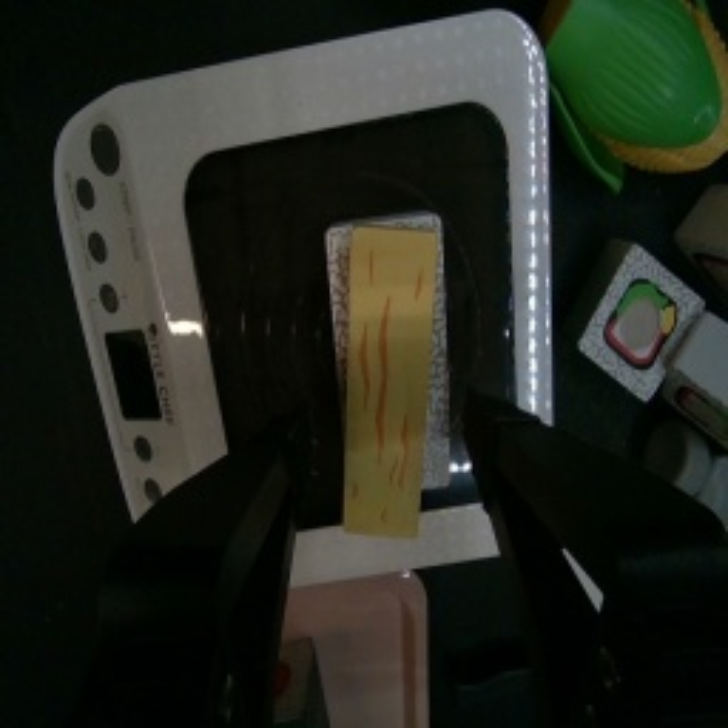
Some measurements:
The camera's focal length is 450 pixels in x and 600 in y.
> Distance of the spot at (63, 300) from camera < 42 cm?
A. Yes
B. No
A
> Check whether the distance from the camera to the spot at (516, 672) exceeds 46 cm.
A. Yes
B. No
B
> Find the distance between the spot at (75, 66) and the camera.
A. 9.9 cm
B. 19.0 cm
B
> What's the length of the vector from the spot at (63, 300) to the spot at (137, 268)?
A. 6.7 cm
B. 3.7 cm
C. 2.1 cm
A
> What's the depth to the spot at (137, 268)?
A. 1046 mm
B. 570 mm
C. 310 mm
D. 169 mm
D
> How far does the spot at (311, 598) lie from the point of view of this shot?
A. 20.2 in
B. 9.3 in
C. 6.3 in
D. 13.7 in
B
